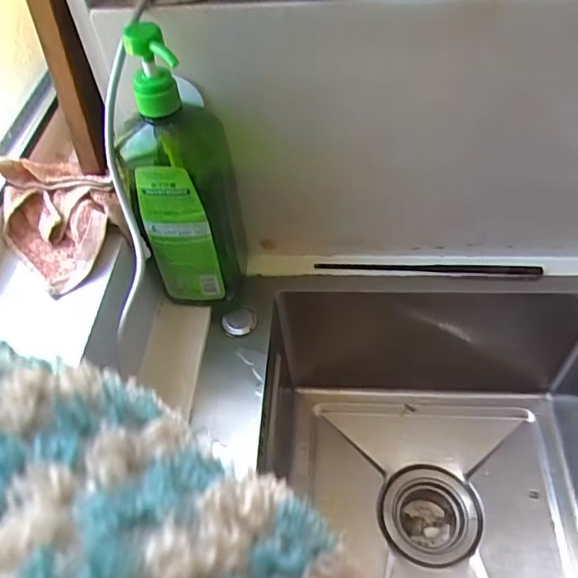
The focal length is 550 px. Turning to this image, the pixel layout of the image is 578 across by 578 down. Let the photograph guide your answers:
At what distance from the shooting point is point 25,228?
507mm

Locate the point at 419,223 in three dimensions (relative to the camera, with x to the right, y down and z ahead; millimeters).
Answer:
(141, -71, 595)

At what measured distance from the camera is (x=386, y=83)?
460 millimetres

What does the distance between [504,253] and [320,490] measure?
353mm

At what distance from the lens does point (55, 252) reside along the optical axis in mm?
492

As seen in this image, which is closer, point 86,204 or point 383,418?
point 86,204

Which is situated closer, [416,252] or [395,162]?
[395,162]

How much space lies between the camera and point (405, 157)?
0.534 meters

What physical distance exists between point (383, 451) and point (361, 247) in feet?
0.888

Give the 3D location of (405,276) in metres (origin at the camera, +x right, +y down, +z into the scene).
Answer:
(0.131, -0.014, 0.616)

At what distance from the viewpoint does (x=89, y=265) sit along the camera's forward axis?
0.472m

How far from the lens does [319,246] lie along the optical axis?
62.2cm

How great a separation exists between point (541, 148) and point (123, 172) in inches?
14.80

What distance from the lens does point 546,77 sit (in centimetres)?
44.6

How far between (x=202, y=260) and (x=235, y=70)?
17.6 centimetres

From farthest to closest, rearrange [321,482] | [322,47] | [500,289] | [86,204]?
1. [321,482]
2. [500,289]
3. [86,204]
4. [322,47]

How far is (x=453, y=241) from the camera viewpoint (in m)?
0.607

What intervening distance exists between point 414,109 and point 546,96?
107 millimetres

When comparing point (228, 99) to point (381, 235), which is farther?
point (381, 235)

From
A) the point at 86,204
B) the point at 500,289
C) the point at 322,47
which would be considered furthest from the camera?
the point at 500,289

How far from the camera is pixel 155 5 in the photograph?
42.1 cm

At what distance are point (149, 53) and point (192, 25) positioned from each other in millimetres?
58

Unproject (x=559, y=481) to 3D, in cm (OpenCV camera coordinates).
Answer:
(32.3, 23.0, 65.5)
